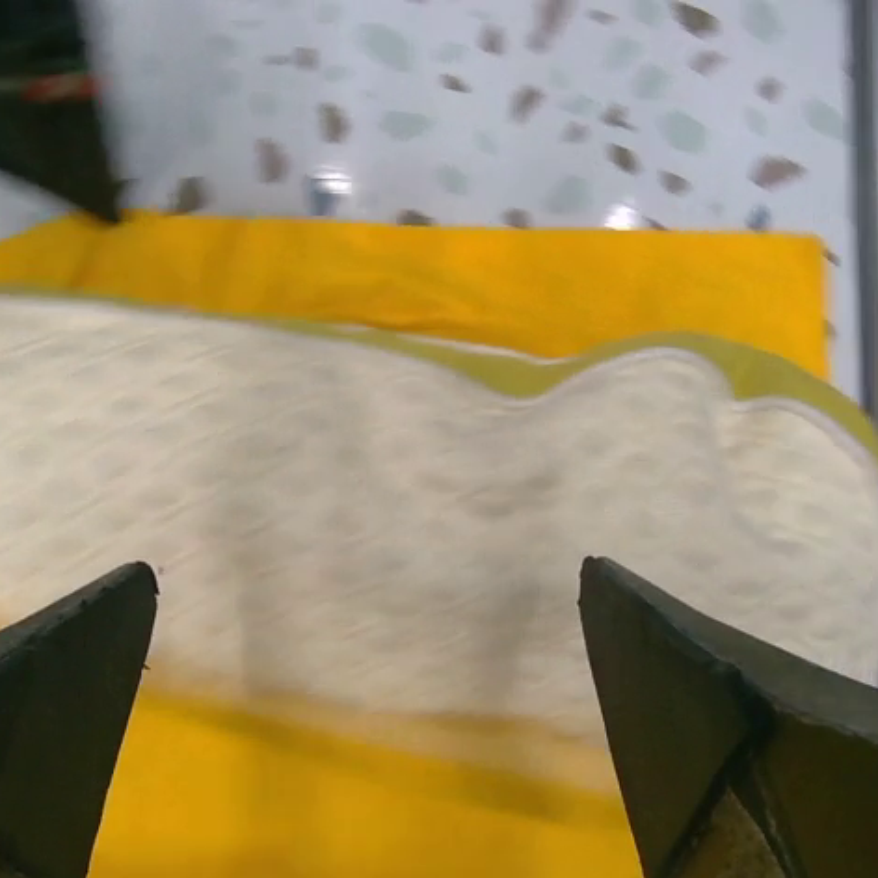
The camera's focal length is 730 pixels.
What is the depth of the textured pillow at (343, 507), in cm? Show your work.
Actual size ≈ 10.6 cm
Endpoints: (332, 701), (354, 329)
Size in pixels = √((354 − 332)² + (701 − 329)²) = 373 px
Depth = focal length × actual size / size in pixels = 730 × 10.6 / 373 = 20.7 cm
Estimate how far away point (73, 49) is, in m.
0.218
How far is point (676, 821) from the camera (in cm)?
10.0
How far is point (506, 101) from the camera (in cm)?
30.3
